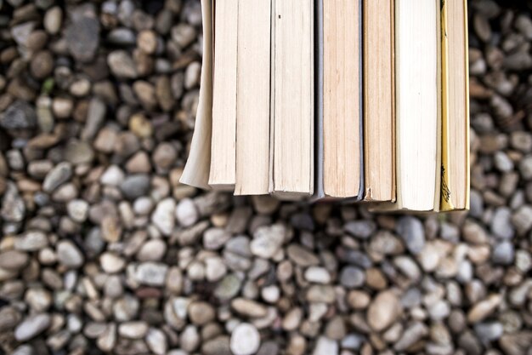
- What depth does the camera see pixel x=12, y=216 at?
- around 536 mm
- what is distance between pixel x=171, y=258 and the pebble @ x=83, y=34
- around 182 mm
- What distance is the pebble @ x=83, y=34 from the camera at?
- around 542 mm
